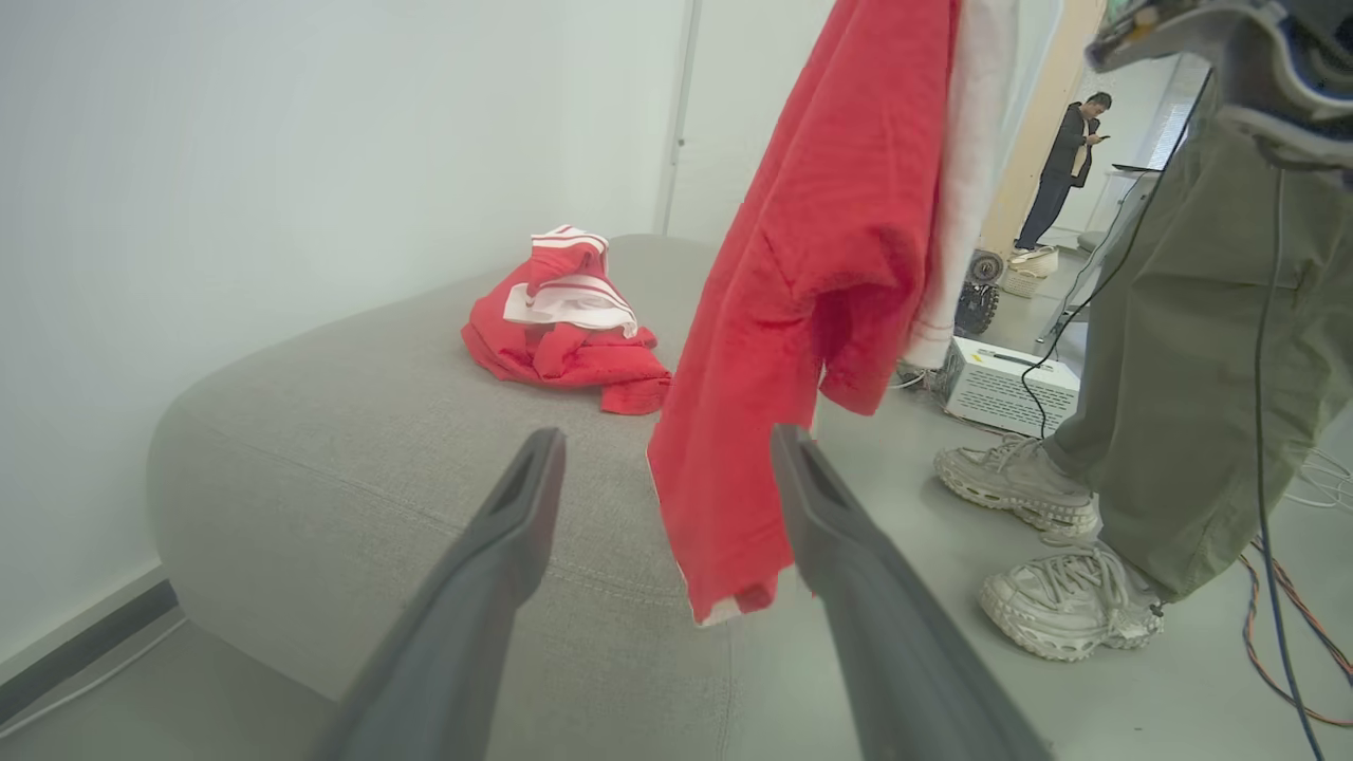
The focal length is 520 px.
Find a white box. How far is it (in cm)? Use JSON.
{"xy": [1009, 385], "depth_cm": 123.9}
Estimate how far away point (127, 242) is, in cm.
45.8
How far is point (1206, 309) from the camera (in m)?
0.534
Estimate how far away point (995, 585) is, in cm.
73.7
